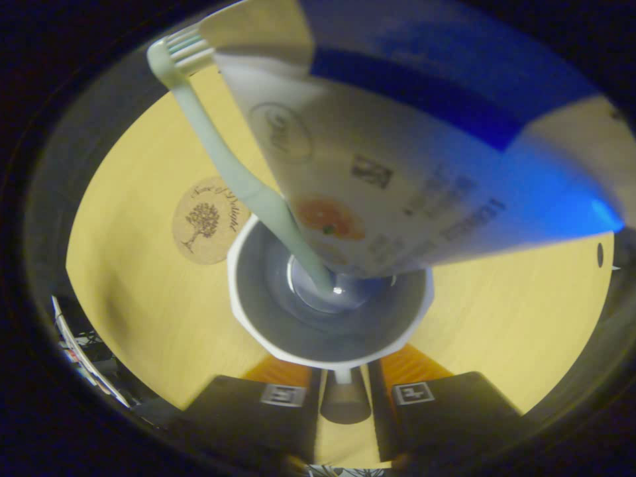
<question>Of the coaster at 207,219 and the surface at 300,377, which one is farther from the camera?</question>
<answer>coaster at 207,219</answer>
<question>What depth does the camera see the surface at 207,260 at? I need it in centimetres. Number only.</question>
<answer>20.1</answer>
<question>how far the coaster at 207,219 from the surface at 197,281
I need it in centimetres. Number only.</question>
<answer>7.5</answer>
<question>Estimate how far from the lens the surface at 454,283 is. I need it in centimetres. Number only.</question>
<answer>17.5</answer>
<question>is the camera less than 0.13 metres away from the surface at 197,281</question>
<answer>No.</answer>
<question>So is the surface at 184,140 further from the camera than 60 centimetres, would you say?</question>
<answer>No.</answer>
